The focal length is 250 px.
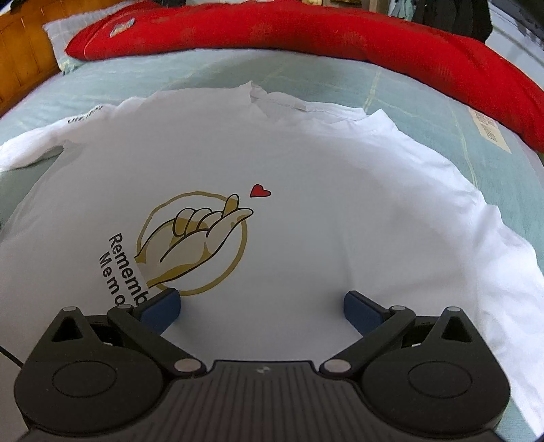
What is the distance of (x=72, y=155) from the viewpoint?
0.802 ft

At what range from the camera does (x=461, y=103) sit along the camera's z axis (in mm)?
353

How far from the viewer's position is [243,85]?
29.8 cm

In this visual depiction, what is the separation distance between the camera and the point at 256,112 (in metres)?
0.26

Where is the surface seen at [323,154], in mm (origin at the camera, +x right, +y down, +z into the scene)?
(53, -70, 212)

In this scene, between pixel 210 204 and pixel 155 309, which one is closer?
pixel 155 309

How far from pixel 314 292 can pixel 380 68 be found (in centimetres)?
49.6

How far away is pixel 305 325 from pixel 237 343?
0.04m

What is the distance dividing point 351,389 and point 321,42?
1.827ft

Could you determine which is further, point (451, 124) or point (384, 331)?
point (451, 124)

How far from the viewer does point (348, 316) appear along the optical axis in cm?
13.1

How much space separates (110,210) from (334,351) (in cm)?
19.6

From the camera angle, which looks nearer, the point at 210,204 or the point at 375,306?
the point at 375,306

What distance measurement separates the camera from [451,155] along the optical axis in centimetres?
23.6

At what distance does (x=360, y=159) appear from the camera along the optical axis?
0.21 m

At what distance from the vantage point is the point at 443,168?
0.21 m

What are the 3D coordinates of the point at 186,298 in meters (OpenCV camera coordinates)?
(-0.046, 0.038, 0.143)

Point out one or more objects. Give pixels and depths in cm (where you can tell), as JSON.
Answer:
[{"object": "sheet", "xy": [203, 71], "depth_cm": 38.5}, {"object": "quilt", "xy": [340, 30], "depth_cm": 36.6}, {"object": "printed emblem", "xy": [191, 243], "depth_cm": 16.3}, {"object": "sleeve", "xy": [76, 129], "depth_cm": 29.4}, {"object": "headboard", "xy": [20, 57]}, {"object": "small red heart", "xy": [259, 190], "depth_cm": 18.7}]
